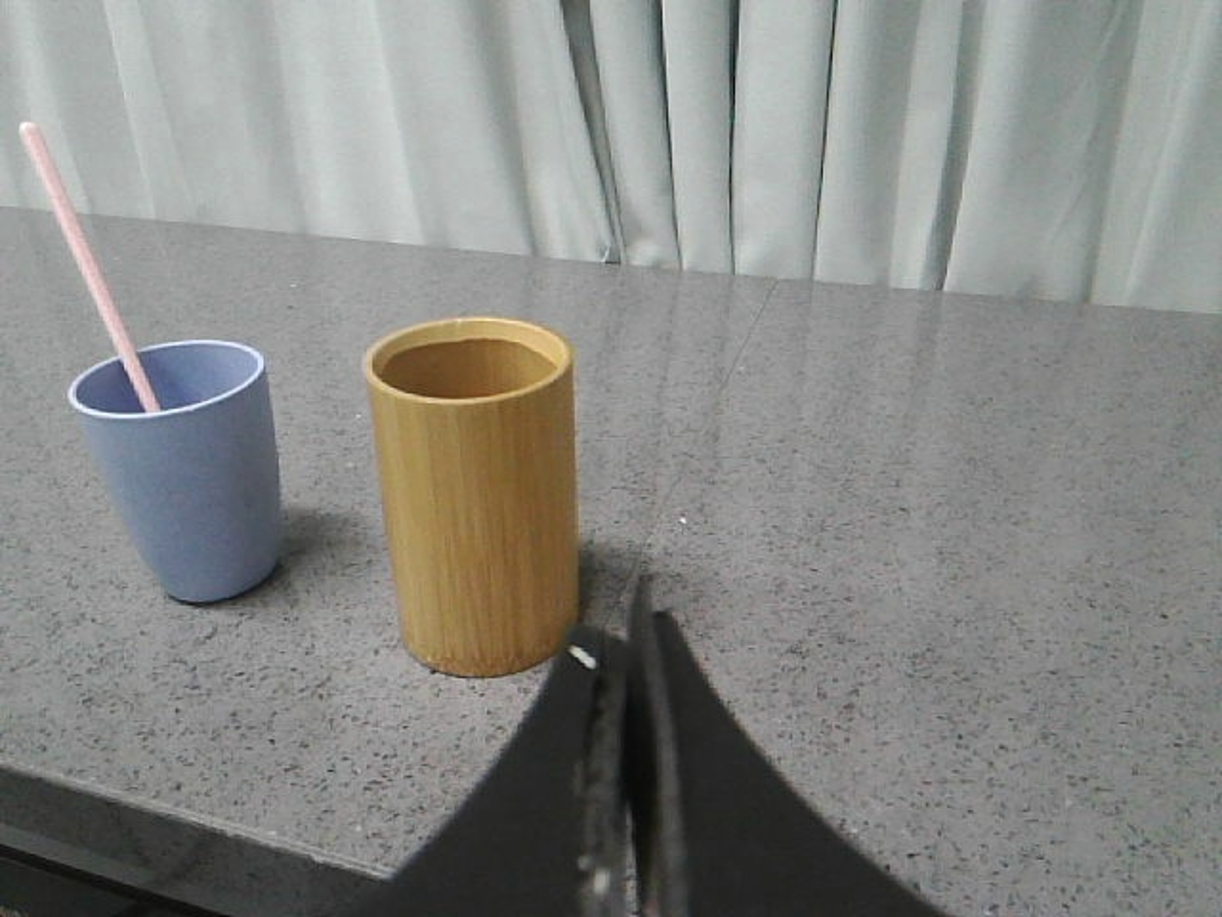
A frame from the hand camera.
[request] I'm curious how wide the tan bamboo holder at (464, 526) is. Round it.
[reply] 8 cm or so.
[request] The blue cup at (188, 469) — real length? Round it.
[reply] Estimated 12 cm.
[request] How much length does the tan bamboo holder at (464, 526) have? Round it.
[reply] I'd say 15 cm.
[request] what depth is the tan bamboo holder at (464, 526) at
Round it.
[reply] 36 cm, roughly.
